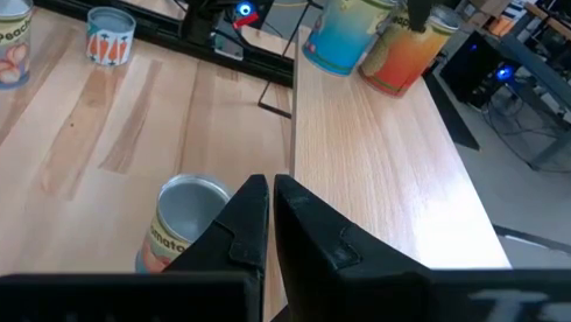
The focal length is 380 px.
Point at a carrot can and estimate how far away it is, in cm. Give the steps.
Position in the image: (404, 50)
Edges: (386, 28), (430, 62)
Span in the image = √((430 - 386)² + (62 - 28)²) = 56 px
Physical span ≈ 6.6 cm
Depth = focal length · physical span / span in the image = 380 · 6.6 / 56 = 44.8 cm
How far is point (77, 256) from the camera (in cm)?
33.2
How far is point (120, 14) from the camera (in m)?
0.541
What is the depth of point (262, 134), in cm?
55.4
